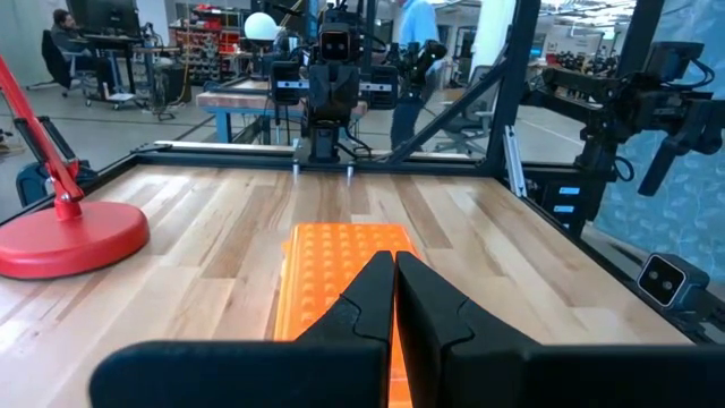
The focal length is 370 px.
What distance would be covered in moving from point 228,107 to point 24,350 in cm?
142.8

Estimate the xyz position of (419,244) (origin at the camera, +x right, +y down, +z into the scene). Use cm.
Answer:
(7.3, 5.0, 49.2)

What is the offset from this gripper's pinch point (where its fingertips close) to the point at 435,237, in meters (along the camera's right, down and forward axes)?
(0.088, 0.023, 0.402)

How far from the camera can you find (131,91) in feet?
14.081

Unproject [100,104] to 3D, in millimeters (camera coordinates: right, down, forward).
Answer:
(-3319, -1280, 4547)

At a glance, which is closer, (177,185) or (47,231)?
(47,231)

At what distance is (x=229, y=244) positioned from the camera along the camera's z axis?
0.460 meters

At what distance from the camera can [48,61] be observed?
4.225m

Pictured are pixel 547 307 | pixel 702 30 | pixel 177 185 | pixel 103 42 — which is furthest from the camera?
pixel 103 42

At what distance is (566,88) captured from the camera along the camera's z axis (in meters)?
0.702

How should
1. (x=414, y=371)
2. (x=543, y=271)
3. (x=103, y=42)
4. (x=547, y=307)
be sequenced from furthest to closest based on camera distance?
(x=103, y=42) → (x=543, y=271) → (x=547, y=307) → (x=414, y=371)

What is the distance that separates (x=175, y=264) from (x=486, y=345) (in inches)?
16.87

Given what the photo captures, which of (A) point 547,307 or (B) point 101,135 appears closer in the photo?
(A) point 547,307

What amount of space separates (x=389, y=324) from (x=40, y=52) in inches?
231.09

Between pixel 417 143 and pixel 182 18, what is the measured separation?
450.5 centimetres

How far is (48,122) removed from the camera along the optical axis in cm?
41.5

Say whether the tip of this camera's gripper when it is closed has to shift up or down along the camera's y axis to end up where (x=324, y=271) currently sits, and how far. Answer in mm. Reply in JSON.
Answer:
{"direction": "down", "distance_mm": 33}

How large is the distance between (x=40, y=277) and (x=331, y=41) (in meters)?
0.447

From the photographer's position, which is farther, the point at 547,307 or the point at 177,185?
the point at 177,185

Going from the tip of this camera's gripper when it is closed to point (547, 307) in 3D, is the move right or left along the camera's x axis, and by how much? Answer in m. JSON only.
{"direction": "right", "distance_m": 0.182}

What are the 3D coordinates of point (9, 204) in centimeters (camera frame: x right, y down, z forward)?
(-220.4, -1.5, 225.2)

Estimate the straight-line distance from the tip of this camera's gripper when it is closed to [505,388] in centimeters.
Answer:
6.8

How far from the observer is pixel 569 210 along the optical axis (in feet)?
2.708

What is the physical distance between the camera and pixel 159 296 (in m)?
0.358

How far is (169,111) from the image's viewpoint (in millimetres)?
4285

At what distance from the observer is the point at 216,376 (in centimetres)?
3.5

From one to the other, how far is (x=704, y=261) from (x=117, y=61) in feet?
17.928
